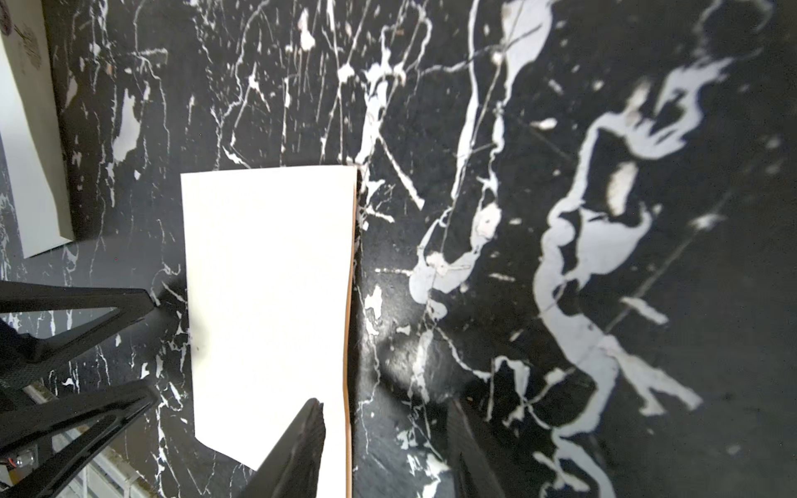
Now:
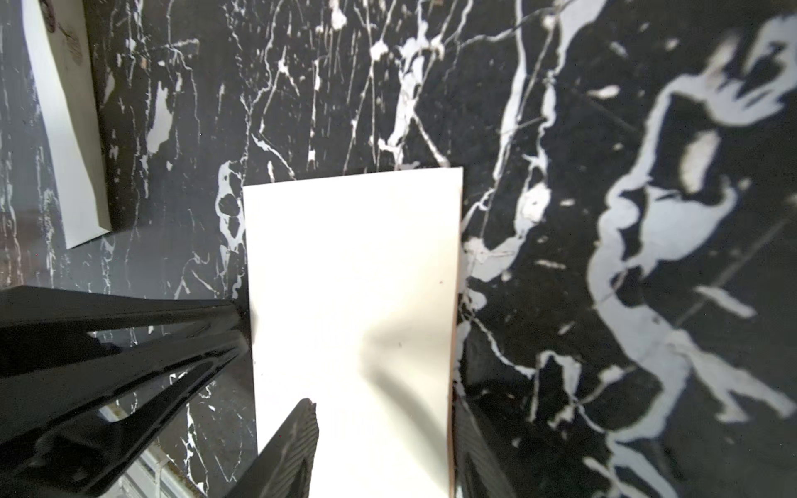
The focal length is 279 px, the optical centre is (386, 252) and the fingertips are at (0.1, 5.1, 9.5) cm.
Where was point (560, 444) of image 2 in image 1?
[513, 441]
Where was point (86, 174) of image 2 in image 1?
[44, 178]
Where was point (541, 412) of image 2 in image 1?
[497, 412]
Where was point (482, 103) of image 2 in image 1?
[440, 127]
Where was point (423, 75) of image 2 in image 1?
[387, 99]
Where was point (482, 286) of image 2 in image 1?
[442, 297]
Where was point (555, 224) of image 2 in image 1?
[505, 241]
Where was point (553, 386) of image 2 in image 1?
[506, 389]
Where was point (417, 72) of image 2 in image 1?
[382, 96]
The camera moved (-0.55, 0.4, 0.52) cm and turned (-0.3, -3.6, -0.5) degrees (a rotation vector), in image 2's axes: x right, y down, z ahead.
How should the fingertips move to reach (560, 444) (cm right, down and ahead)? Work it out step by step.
Match in image 1: (513, 441)
Lens distortion: small
Corrected for the turn = (513, 441) rotated by (0.3, 3.6, 0.5) degrees = (533, 446)
Shift in x = 533 - 560 = -27 px
Pixels from centre = 533 - 386 = 147 px
Depth = (focal length * move right - pixels from centre * move ahead) / shift = (279 * (-0.55) - 147 * 0.52) / (-27) = (-153.45 - 76.44) / (-27) = -229.89 / (-27) = 8.5 cm
Right of the camera ≈ 5.3 cm
Down from the camera ≈ 5.5 cm
From the fingertips = (right, down, depth) - fingertips = (5.3, 5.5, 8.5) - (0.1, 5.1, 9.5) = (5.2, 0.4, -1.0) cm
Would the fingertips close on that exact spot? no
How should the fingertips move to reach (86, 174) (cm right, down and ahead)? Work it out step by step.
Match in image 1: (44, 178)
Lens distortion: small
Corrected for the turn = (44, 178) rotated by (0.3, 3.6, 0.5) degrees = (85, 179)
Shift in y = 179 - 174 = 5 px, too small to triangulate
Estimated depth ≈ 19.9 cm
Right of the camera ≈ -21.5 cm
Down from the camera ≈ -5.2 cm
From the fingertips = (right, down, depth) - fingertips = (-21.5, -5.2, 19.9) - (0.1, 5.1, 9.5) = (-21.6, -10.3, 10.4) cm
Would the fingertips close on that exact spot? no
